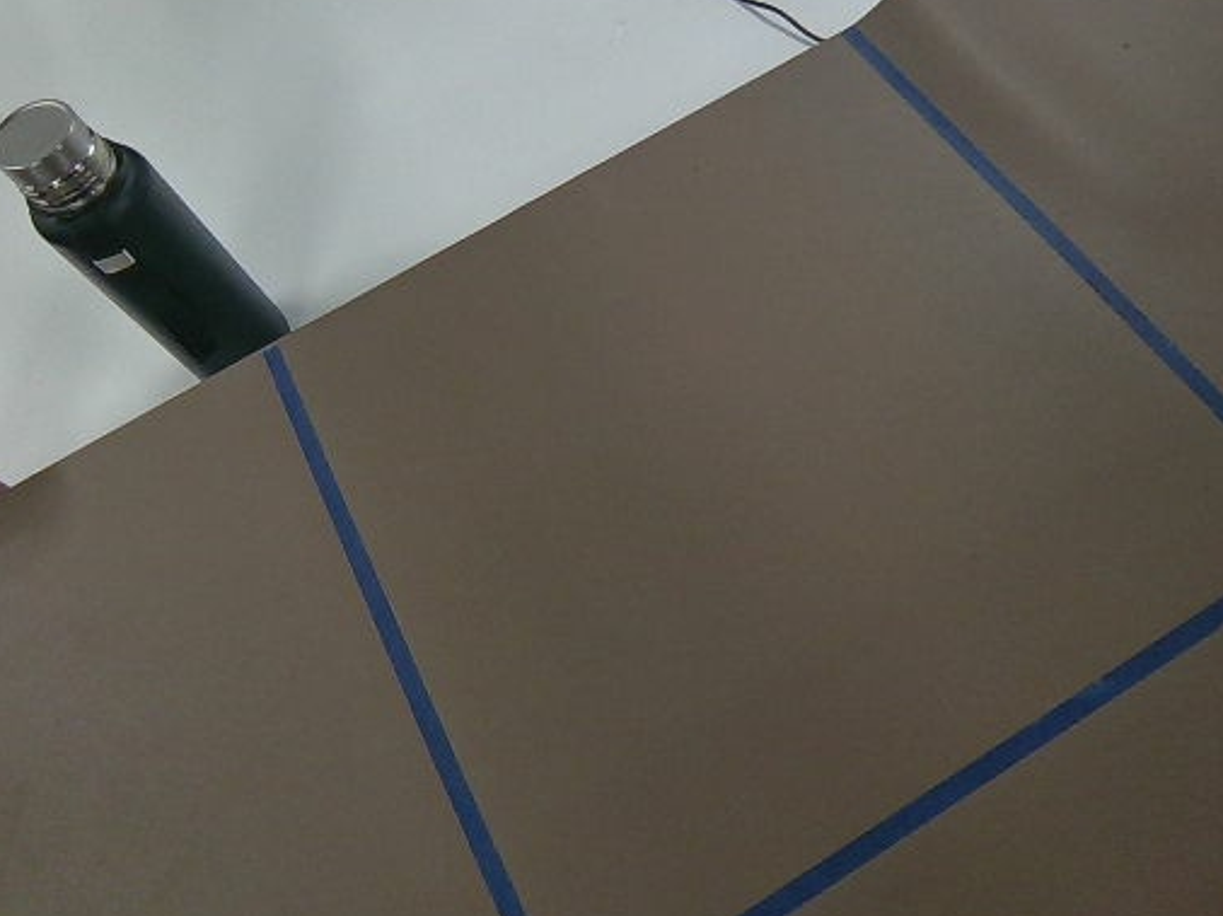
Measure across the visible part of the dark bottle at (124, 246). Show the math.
Real size: about 6.5 cm
Endpoints: (92, 279), (174, 197)
Size in the image = sqrt((174 - 92)^2 + (279 - 197)^2) = 116 px
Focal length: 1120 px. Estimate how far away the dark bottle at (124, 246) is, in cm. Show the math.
Depth = focal length * real size / size in the image = 1120 * 6.5 / 116 = 62.8 cm
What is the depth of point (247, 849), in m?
0.518
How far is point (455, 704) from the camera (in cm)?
53.6
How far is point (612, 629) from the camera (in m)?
0.541
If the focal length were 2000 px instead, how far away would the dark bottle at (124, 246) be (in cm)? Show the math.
Depth = focal length * real size / size in the image = 2000 * 6.5 / 116 = 112.1 cm
